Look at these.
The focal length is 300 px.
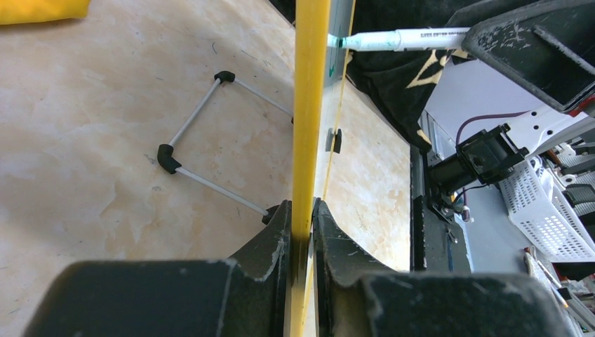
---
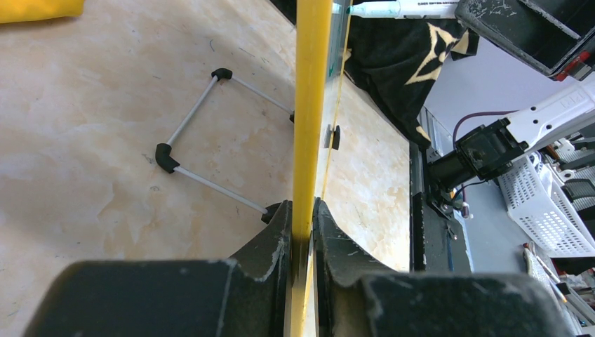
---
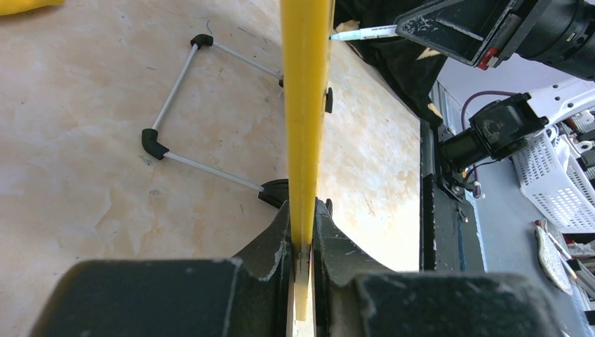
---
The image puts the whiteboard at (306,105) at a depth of 59 mm.
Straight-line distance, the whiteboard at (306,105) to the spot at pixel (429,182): 471 mm.
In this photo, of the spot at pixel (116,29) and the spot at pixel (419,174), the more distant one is the spot at pixel (419,174).
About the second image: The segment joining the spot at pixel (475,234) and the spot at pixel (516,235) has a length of 285 mm.
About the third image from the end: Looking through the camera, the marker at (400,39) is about 148 mm away.
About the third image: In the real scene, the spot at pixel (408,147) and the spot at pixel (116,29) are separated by 430 mm, point to point.
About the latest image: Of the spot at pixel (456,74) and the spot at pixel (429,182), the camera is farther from the spot at pixel (456,74).
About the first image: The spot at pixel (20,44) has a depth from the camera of 212 mm.
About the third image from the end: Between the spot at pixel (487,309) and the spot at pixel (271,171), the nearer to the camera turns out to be the spot at pixel (487,309).
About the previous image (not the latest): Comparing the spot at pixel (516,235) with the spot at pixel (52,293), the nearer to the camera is the spot at pixel (52,293).
